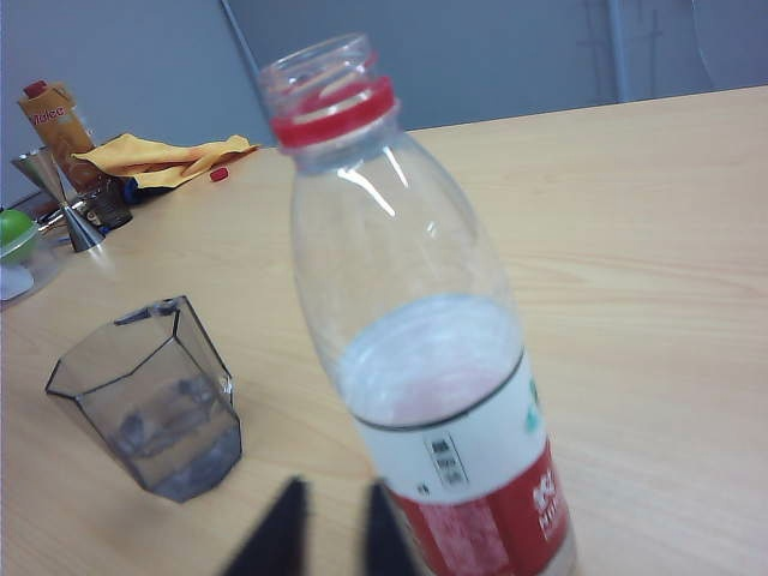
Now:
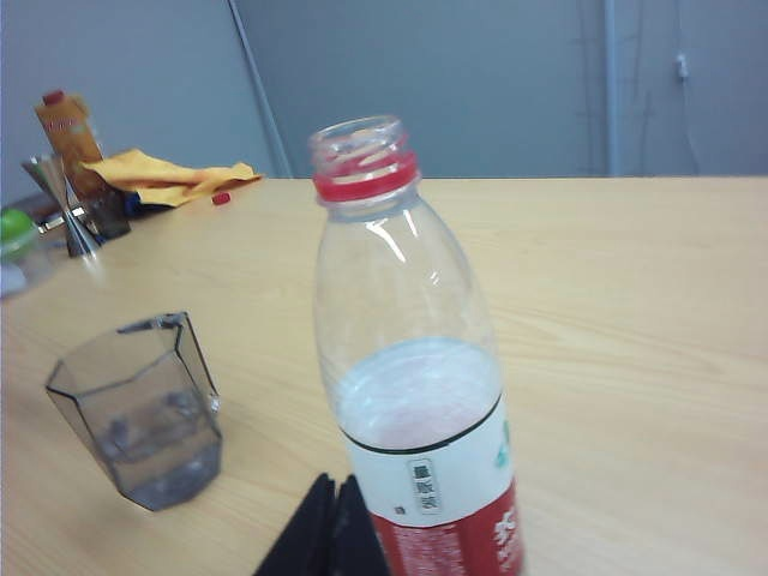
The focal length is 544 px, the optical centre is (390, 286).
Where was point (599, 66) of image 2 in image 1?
out of view
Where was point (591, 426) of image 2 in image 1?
[625, 369]
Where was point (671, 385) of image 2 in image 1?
[709, 316]
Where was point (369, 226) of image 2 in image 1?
[341, 172]
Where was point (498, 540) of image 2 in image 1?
[538, 508]
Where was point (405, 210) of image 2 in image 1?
[385, 149]
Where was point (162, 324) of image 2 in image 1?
[160, 311]
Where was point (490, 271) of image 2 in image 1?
[502, 216]
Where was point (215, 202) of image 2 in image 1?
[213, 178]
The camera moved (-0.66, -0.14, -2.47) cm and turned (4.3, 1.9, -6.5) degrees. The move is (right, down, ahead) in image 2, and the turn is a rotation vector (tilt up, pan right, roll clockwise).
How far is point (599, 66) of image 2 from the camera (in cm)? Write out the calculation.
In image 1: out of view, so can't triangulate
Estimated depth ≈ 176.3 cm
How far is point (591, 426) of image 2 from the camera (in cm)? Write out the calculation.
In image 1: (625, 369)
Lens distortion: small
With the camera's turn undone = (625, 369) rotated by (-4.3, -1.9, 6.5) degrees = (594, 435)
Disparity in y = 435 − 426 = 9 px, too small to triangulate
Estimated depth ≈ 34.3 cm
